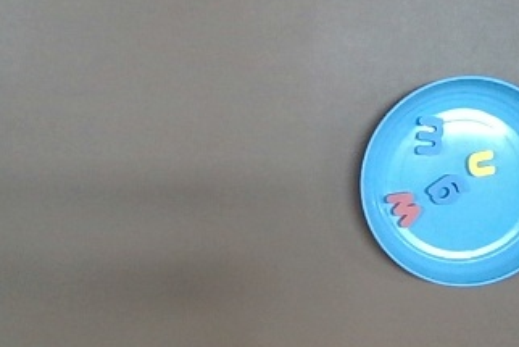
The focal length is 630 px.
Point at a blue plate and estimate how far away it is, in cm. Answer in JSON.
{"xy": [466, 170], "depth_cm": 59.8}
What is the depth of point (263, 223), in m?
0.615
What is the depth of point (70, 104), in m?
0.602
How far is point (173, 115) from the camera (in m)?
0.601
